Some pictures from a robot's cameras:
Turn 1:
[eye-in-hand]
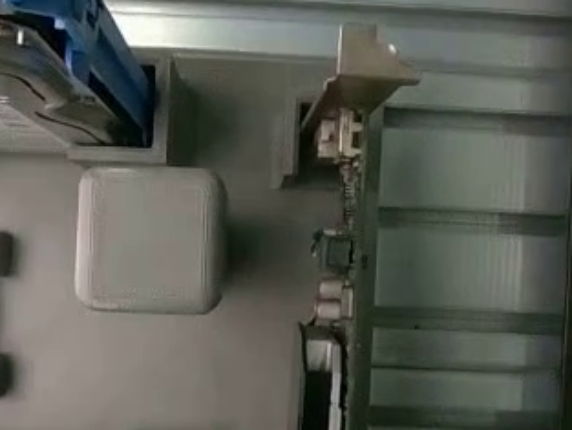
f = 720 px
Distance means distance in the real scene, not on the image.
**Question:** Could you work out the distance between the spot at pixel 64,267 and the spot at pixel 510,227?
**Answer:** ~7.0 in

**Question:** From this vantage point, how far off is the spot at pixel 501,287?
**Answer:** ~11.4 in

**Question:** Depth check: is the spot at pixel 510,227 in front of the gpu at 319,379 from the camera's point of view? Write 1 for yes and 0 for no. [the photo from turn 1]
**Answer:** 0

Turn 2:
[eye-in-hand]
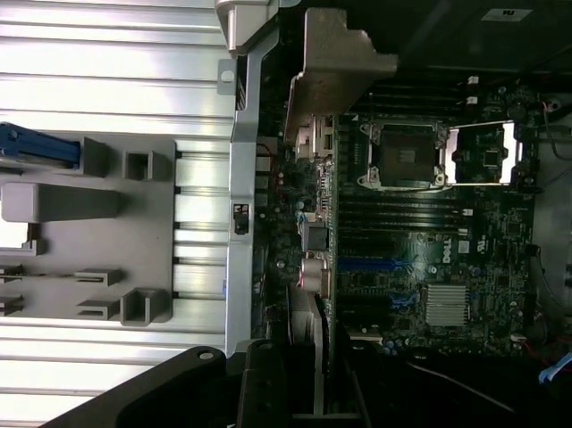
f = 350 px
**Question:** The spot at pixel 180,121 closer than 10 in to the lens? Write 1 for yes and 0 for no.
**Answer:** 0

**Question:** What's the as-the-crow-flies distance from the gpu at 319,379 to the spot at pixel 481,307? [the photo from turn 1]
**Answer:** ~4.3 in

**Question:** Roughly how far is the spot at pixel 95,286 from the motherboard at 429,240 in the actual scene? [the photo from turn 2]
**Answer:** ~14.7 in

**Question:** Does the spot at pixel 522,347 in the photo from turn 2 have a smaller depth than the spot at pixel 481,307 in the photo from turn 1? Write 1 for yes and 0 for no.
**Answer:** 0

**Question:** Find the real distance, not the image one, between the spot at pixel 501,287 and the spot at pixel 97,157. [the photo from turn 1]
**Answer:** ~6.4 in

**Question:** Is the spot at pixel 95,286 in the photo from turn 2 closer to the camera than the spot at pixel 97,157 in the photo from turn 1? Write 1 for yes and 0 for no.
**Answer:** 0

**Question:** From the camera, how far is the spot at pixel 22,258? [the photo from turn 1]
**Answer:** ~10.9 in

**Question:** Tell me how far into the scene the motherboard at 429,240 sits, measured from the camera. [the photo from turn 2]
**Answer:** ~14.9 in

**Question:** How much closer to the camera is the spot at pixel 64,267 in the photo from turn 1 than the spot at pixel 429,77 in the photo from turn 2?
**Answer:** 3.6 in

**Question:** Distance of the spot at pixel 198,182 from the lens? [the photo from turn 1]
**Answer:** ~5.6 in

